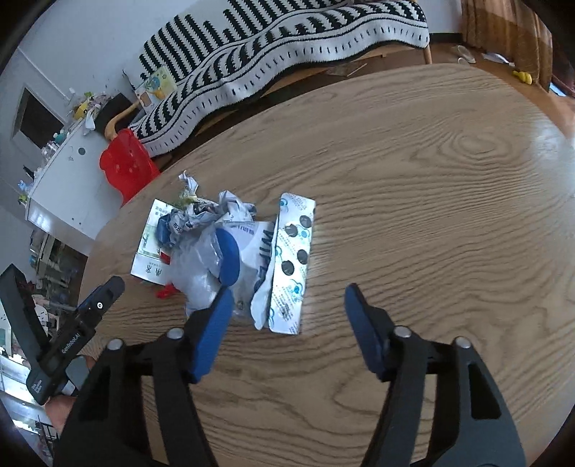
pixel (295, 155) vs pixel (470, 246) depth delta	12 centimeters
pixel (274, 88)/pixel (292, 413) closer to camera	Pixel (292, 413)
pixel (124, 160) distance from lens	82 centimeters
pixel (465, 225) camera distance	13 centimeters
pixel (307, 380) camera depth	14 centimeters
Distance (pixel (292, 413), pixel (274, 88))	97 centimeters
